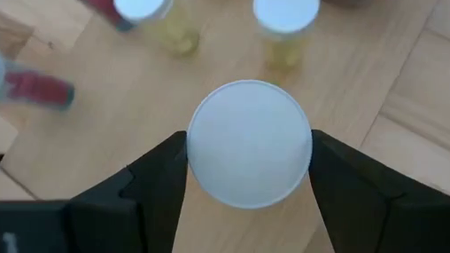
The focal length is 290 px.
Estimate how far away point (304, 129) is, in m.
0.098
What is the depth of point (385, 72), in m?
0.162
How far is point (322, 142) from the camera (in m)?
0.093
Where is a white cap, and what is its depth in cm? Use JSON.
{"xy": [197, 154], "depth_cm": 10.0}
